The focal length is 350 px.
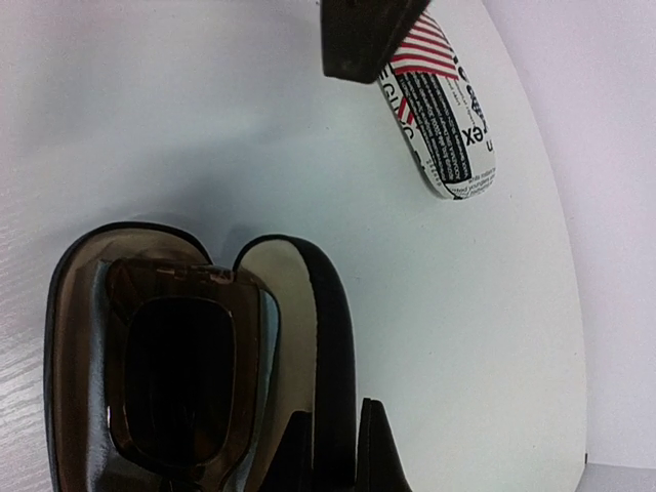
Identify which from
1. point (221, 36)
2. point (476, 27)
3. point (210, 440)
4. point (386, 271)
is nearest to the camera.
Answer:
point (210, 440)

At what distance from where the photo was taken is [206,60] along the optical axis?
0.142 m

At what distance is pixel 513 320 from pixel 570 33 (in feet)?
1.349

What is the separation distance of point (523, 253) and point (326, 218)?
240mm

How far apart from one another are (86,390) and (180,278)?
41 millimetres

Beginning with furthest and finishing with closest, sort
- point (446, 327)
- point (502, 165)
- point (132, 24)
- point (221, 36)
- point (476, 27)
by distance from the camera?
1. point (476, 27)
2. point (502, 165)
3. point (446, 327)
4. point (221, 36)
5. point (132, 24)

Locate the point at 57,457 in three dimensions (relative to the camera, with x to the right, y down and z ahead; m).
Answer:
(-0.069, 0.055, 0.063)

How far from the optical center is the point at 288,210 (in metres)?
0.158

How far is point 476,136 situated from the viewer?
0.660 ft

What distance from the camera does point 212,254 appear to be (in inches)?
5.27

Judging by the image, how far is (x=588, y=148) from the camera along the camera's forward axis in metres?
0.386

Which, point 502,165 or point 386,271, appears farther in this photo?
point 502,165

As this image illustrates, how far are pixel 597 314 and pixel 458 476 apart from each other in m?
0.414

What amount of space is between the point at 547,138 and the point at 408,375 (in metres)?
0.438

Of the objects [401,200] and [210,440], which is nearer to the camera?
[210,440]

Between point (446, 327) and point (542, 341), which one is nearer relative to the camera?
point (446, 327)

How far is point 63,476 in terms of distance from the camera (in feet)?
0.202

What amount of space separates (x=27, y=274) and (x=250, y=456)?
95 mm

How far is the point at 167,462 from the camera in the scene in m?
0.077

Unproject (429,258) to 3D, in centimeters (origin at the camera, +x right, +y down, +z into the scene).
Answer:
(6.8, 0.8, 21.4)

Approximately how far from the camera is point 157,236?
99 millimetres

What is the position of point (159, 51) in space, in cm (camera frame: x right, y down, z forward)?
(-7.1, -8.6, 12.9)

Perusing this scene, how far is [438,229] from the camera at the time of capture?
0.223 metres
